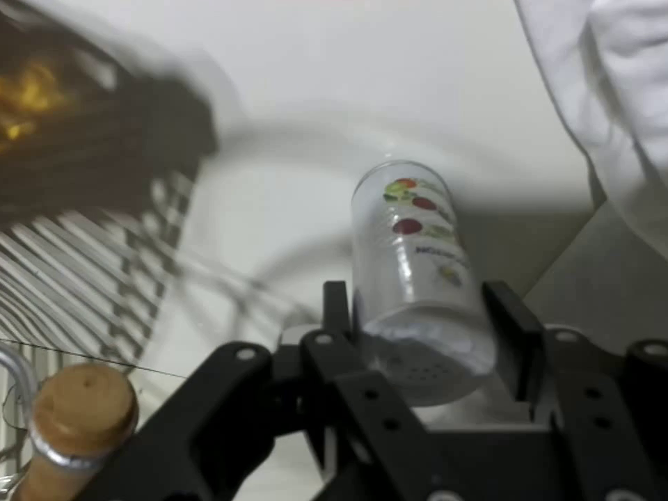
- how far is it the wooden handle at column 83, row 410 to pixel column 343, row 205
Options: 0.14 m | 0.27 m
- 0.14 m
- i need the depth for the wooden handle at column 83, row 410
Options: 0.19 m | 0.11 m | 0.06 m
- 0.11 m
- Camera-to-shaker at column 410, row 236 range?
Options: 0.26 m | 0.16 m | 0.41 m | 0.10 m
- 0.16 m
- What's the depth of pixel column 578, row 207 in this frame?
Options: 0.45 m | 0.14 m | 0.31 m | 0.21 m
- 0.21 m
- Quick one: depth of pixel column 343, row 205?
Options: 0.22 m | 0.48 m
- 0.22 m
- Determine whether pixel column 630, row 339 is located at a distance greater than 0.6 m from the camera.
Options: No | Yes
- No
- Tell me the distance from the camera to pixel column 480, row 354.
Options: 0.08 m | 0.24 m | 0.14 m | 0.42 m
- 0.14 m
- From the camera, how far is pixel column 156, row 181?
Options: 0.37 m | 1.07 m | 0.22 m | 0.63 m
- 0.22 m
